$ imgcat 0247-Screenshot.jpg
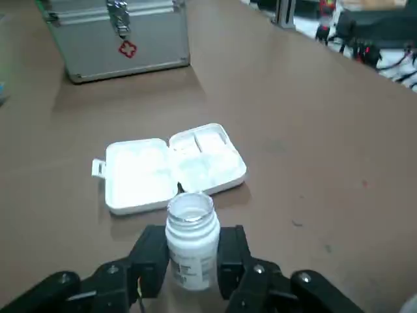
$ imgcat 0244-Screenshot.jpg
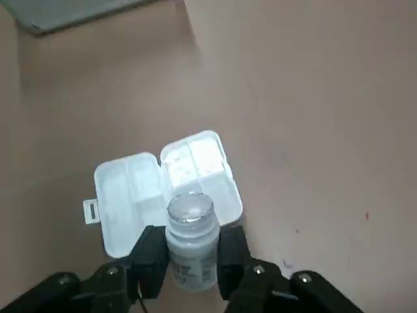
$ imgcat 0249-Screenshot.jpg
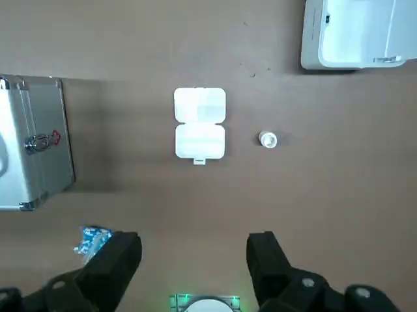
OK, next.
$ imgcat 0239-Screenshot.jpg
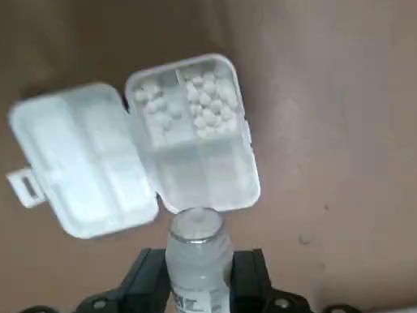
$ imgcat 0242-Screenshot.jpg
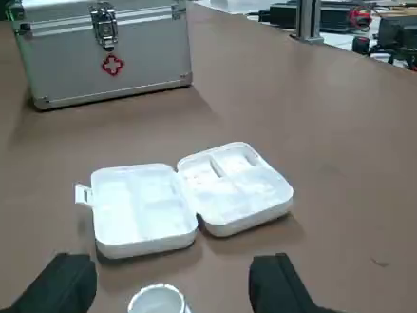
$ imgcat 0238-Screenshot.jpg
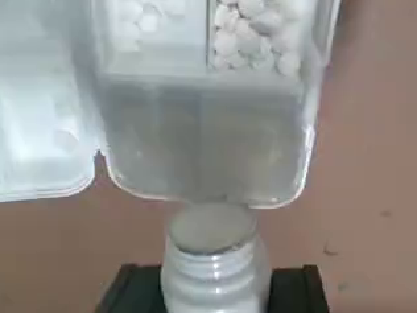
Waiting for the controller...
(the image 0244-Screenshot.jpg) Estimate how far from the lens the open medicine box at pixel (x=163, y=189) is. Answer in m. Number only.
0.290
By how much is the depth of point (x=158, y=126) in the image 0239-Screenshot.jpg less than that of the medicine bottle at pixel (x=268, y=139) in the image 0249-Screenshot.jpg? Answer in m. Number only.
0.314
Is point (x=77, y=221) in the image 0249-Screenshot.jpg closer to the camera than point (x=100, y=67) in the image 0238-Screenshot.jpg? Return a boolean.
False
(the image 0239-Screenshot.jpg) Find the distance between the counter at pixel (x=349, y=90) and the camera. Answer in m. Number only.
0.216
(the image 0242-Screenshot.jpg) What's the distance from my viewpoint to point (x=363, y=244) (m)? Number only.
0.267
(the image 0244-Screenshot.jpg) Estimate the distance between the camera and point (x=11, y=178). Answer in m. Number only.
0.327
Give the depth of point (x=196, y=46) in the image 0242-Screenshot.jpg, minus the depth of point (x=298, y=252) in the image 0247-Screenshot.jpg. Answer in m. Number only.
0.628
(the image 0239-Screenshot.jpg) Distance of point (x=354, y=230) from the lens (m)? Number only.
0.259
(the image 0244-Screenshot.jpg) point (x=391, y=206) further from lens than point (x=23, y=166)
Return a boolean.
False
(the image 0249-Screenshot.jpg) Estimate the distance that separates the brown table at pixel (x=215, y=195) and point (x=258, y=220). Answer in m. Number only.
0.127
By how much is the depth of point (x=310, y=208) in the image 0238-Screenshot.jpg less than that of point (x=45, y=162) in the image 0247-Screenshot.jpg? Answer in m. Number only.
0.101
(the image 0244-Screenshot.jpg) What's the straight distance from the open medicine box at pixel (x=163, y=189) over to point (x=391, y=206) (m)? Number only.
0.255
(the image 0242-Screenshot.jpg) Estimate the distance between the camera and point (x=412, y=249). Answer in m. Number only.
0.260
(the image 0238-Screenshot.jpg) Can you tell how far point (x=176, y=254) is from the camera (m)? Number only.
0.124
